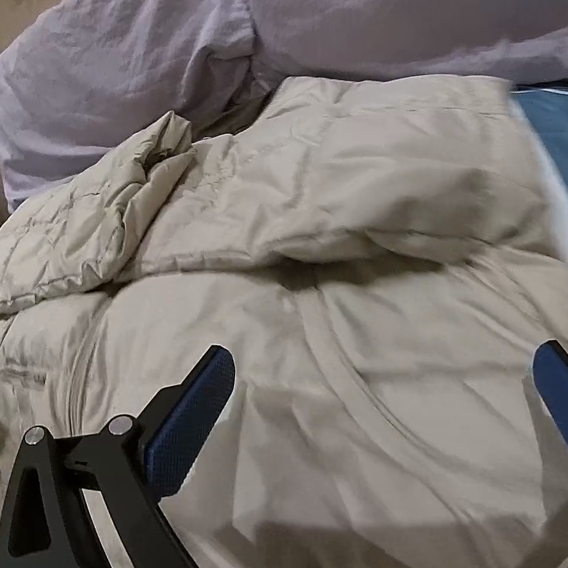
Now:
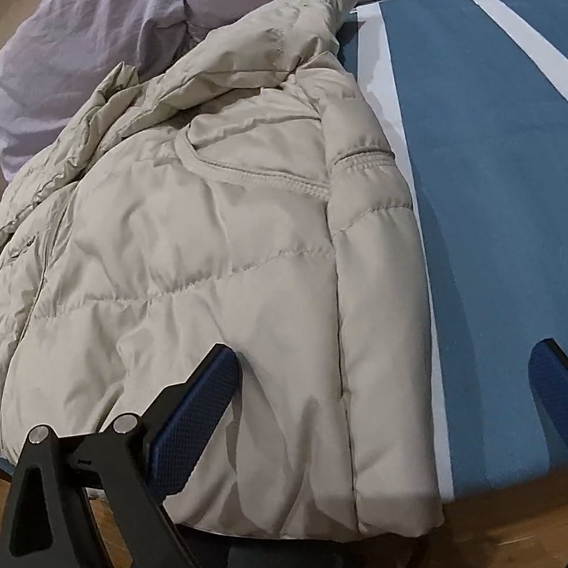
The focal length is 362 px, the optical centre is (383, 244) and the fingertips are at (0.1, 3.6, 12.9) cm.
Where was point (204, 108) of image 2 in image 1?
[342, 270]
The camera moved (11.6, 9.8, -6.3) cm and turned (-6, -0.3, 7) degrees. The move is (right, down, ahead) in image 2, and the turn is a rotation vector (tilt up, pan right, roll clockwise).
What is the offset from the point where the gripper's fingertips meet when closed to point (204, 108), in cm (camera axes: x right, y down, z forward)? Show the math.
Match in image 1: (342, 270)
Lens distortion: too large to triangulate
Depth by eye ≈ 23.2 cm
Right of the camera ≈ -13.3 cm
Down from the camera ≈ -10.1 cm
From the fingertips = (right, down, depth) − fingertips = (-13.3, -10.1, 23.2) − (0.1, 3.6, 12.9) = (-13.4, -13.7, 10.3) cm
Between the fingers? no
